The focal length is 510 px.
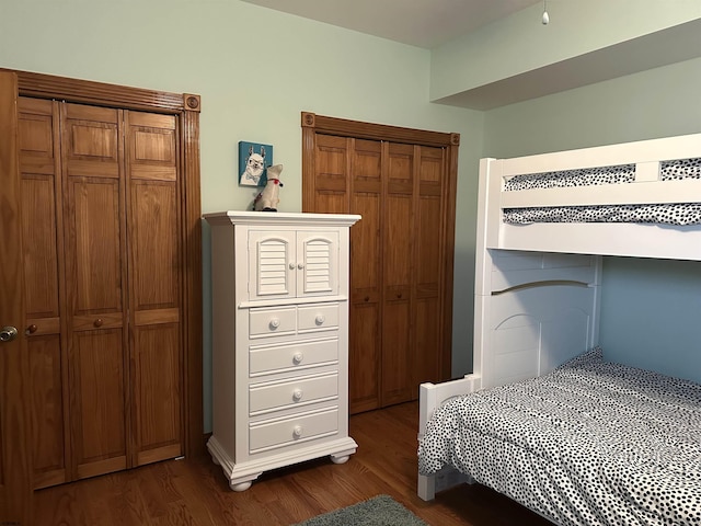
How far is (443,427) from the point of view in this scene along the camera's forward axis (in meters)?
2.30

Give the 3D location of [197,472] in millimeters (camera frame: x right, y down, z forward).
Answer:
(-807, 1108, 2691)

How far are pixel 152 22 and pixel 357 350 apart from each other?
2275 millimetres

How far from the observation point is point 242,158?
112 inches

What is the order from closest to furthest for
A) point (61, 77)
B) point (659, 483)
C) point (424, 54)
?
1. point (659, 483)
2. point (61, 77)
3. point (424, 54)

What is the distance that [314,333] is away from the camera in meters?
2.68

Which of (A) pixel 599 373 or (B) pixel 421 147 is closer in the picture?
(A) pixel 599 373

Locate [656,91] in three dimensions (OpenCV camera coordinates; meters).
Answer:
(1.70, -0.95, 2.83)

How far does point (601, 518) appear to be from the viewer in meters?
1.72

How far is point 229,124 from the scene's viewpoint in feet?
9.30

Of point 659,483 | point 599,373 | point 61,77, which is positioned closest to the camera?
point 659,483

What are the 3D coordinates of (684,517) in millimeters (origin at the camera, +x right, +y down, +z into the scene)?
(998, 762, 1525)

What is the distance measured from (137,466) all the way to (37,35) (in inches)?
86.2

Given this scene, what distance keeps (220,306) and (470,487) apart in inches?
62.5

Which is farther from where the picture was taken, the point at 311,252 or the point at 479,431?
the point at 311,252

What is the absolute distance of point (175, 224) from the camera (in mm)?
2744

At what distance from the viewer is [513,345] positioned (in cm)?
271

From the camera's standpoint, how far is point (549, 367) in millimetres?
2889

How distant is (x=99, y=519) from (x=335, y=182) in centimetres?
220

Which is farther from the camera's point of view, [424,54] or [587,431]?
[424,54]

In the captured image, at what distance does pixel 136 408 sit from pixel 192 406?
29 centimetres

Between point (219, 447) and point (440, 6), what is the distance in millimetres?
2678

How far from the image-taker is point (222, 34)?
2.77 m
